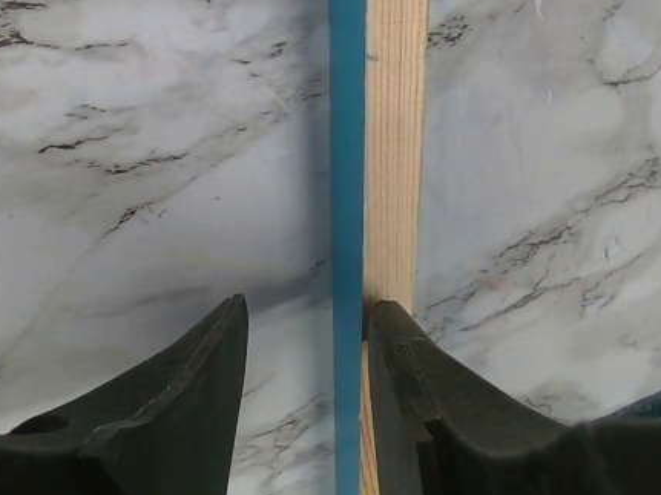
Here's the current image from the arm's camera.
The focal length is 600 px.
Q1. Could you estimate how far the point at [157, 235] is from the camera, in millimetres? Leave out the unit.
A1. 142

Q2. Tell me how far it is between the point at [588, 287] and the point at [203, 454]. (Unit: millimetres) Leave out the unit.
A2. 161

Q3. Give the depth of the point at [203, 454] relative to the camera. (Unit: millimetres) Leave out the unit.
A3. 97

